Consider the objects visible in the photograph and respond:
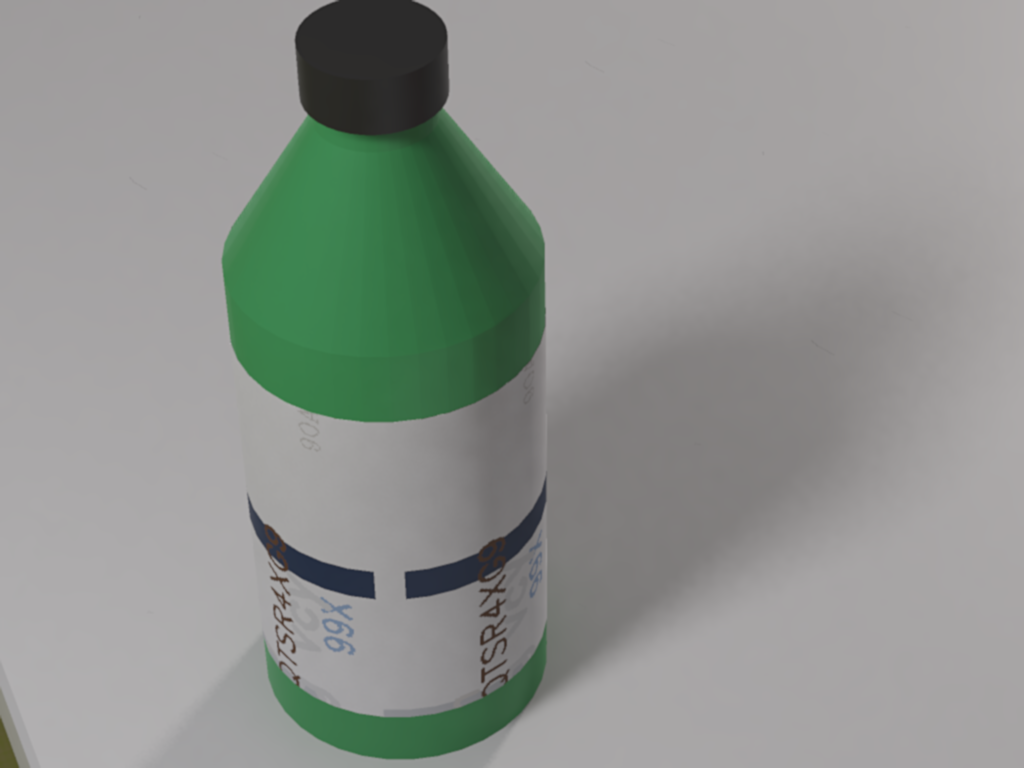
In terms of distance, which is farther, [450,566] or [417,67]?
[450,566]

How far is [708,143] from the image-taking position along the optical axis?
76.6cm

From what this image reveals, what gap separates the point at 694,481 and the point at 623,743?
0.091 meters

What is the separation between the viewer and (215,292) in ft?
2.346

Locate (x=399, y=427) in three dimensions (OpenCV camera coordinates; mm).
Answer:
(-23, 9, 516)

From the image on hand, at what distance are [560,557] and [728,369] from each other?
0.085 metres

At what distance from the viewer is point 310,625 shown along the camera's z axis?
56.4 cm

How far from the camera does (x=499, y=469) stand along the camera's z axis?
537 mm

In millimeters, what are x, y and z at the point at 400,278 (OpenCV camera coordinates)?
(-22, -21, 501)

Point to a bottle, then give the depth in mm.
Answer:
[391, 401], 512 mm

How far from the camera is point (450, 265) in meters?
0.504

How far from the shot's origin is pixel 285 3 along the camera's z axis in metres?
0.828

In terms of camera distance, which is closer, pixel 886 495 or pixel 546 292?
pixel 886 495

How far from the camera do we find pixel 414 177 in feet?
1.637

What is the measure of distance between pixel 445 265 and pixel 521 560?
3.45 inches

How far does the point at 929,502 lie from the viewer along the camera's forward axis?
0.647m

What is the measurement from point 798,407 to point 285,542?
0.589 ft

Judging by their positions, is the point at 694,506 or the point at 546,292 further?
the point at 546,292
